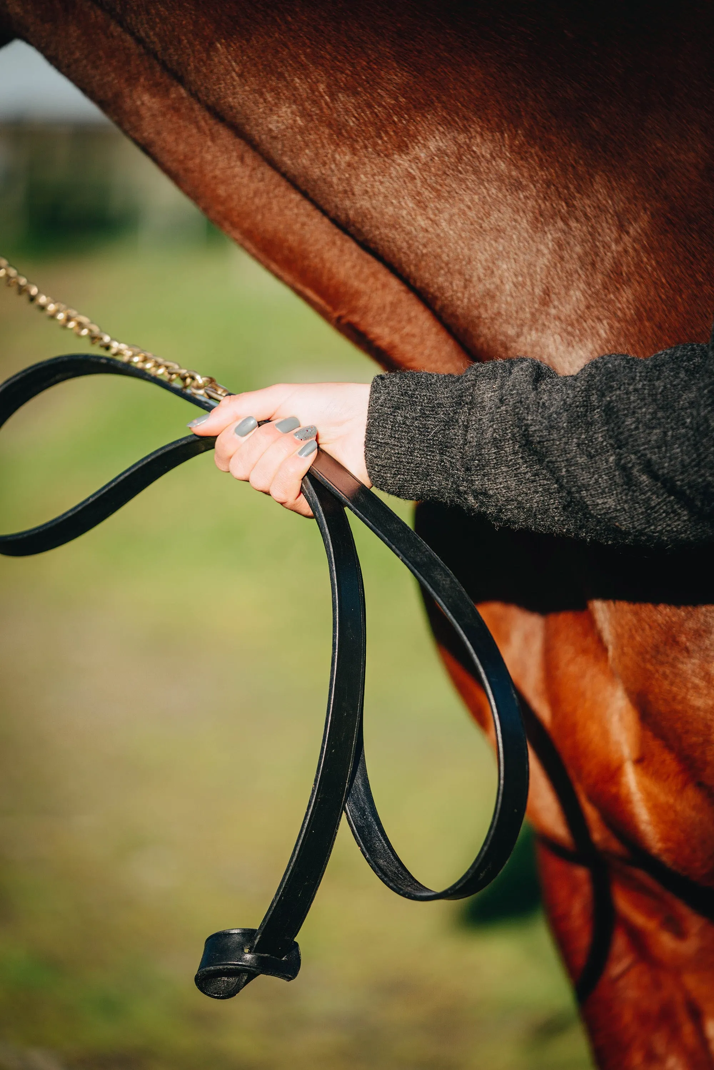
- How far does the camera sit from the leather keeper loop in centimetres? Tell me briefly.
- Roughly 67.4 centimetres.
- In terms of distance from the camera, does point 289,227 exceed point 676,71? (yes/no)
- Yes
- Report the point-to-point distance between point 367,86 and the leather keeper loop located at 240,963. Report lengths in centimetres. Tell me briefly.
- Estimated: 62.2 centimetres.
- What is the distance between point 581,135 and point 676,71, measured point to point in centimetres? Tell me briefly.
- Just about 7.7 centimetres.
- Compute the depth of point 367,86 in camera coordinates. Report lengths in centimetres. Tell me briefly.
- The depth is 74.6 centimetres.
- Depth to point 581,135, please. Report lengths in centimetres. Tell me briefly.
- 73.2 centimetres.
